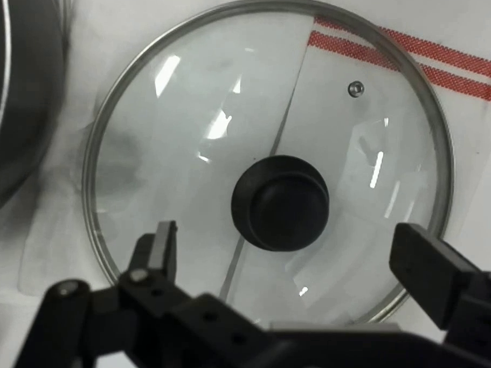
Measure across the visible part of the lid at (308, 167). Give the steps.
True size ≈ 25.0 cm
Opposite edges: (100, 109), (448, 206)
Size in the image = √((448 - 100)² + (206 - 109)²) = 361 px
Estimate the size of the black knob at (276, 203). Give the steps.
True size ≈ 6.0 cm
Opposite edges: (231, 203), (329, 203)
Size in the image = 329 - 231 = 98 px
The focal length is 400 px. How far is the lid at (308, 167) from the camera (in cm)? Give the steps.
Depth = focal length · true size / size in the image = 400 · 25.0 / 361 = 27.7 cm
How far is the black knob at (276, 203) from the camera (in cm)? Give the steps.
Depth = focal length · true size / size in the image = 400 · 6.0 / 98 = 24.5 cm
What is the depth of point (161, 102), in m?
0.265
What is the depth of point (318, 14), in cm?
25.8
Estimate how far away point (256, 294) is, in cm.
29.3
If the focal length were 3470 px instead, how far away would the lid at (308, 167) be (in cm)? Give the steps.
Depth = focal length · true size / size in the image = 3470 · 25.0 / 361 = 240.3 cm
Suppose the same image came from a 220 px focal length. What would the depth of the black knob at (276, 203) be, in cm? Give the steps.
Depth = focal length · true size / size in the image = 220 · 6.0 / 98 = 13.5 cm
